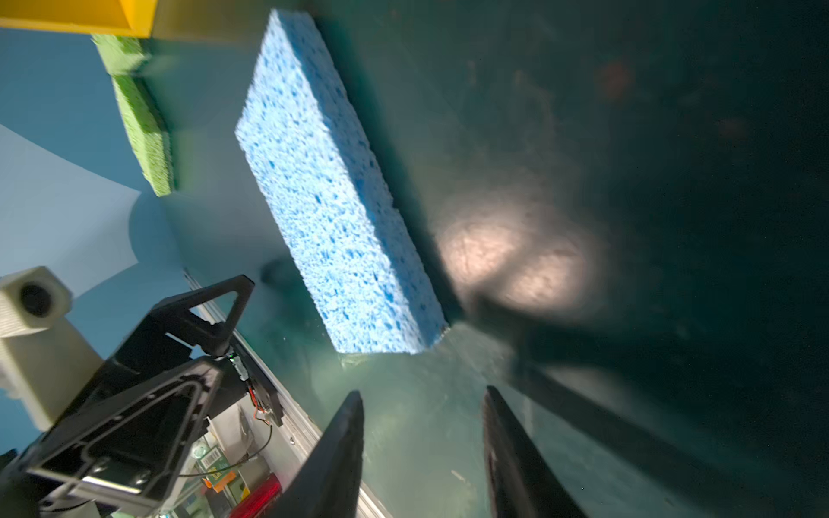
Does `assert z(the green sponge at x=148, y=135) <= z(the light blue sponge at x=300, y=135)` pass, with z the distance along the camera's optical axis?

no

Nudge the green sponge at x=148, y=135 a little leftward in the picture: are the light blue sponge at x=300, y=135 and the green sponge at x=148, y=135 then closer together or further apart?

further apart

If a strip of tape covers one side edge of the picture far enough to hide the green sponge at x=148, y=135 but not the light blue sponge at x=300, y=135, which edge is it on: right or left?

left

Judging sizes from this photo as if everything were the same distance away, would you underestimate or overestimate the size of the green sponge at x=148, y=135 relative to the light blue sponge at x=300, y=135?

underestimate

